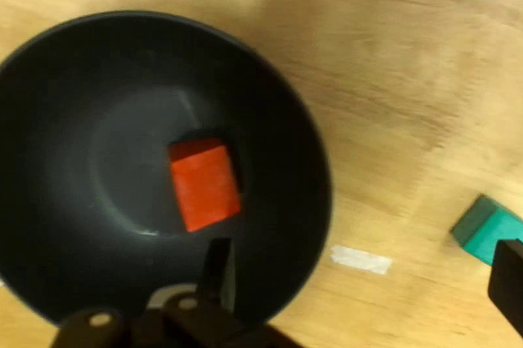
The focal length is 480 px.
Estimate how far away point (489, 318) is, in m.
0.336
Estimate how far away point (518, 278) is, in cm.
14.4
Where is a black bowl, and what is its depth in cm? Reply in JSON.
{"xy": [23, 174], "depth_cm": 25.6}
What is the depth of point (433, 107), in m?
0.273
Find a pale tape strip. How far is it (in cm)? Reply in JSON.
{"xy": [361, 259], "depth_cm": 31.4}
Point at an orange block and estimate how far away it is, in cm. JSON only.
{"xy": [208, 189], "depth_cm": 26.4}
